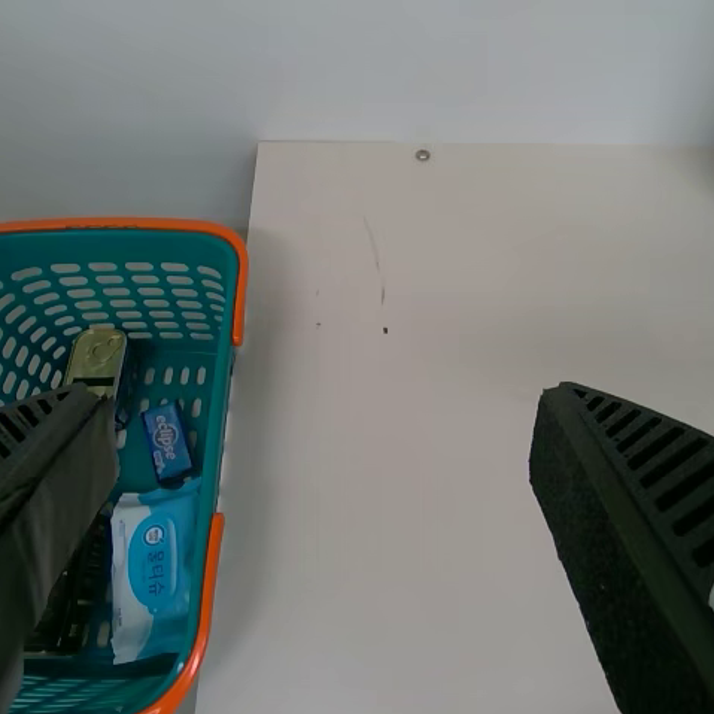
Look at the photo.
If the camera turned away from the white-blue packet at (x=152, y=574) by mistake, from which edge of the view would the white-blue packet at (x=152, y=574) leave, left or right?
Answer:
Left
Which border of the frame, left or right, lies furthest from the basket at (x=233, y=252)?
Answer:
Right
